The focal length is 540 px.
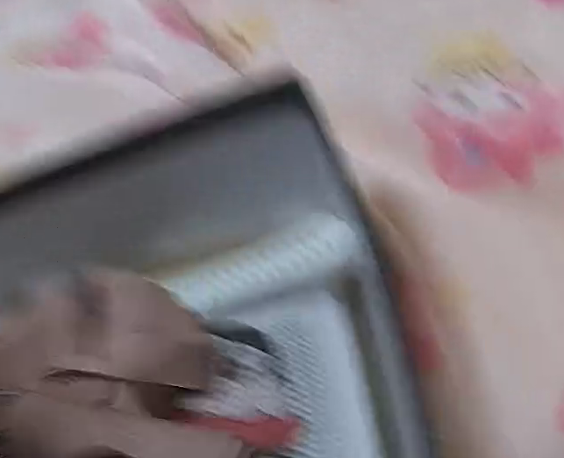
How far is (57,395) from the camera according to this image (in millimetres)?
158

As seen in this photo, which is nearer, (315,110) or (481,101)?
(315,110)

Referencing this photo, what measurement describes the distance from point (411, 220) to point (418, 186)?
0.058 feet

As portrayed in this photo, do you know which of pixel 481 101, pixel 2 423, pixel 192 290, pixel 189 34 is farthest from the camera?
pixel 189 34

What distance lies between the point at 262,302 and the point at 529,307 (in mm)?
104

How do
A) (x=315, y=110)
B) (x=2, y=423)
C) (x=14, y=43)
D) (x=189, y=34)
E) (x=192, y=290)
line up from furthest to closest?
(x=14, y=43) → (x=189, y=34) → (x=192, y=290) → (x=315, y=110) → (x=2, y=423)

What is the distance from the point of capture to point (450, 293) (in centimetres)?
20.5

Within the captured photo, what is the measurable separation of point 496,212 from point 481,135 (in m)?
0.04

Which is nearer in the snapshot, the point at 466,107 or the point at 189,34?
the point at 466,107

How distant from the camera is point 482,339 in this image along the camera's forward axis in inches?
7.53

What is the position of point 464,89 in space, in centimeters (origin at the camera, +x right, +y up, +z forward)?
(9.0, 6.9, 24.7)

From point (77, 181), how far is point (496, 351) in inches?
6.44

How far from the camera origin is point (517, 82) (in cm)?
23.4

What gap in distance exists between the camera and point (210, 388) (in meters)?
0.18

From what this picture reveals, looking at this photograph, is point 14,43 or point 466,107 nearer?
point 466,107

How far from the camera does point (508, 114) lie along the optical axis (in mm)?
230

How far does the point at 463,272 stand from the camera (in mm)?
207

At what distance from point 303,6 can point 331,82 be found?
2.99 inches

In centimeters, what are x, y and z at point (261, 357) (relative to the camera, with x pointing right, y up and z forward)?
(-0.7, -4.6, 19.3)

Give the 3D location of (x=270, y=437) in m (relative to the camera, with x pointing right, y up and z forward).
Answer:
(-0.002, -0.069, 0.174)

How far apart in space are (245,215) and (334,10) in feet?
0.55

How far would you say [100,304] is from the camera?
182mm

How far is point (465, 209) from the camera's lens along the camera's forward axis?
0.22 metres
